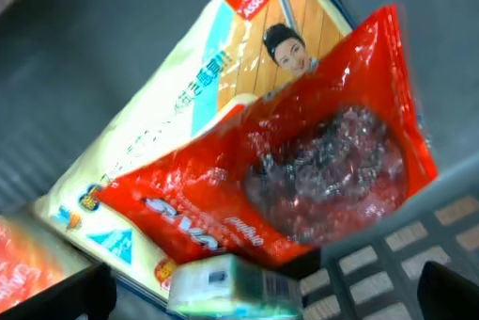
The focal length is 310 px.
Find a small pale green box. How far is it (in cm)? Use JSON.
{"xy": [234, 288], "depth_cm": 15.8}
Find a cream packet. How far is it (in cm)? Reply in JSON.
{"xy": [177, 104], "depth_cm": 15.2}
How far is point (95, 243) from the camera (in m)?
0.192
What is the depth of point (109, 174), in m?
0.159
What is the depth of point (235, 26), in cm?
14.3
